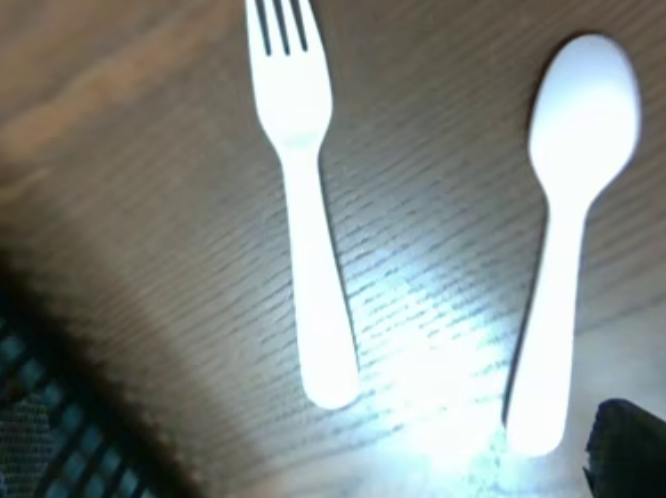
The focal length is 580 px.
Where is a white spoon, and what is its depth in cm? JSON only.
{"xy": [586, 111], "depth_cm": 19.0}
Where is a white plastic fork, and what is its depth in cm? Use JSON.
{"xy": [289, 59], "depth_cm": 19.6}
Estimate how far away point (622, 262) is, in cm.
20.7
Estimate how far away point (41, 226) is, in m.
0.230
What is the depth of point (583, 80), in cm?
18.7
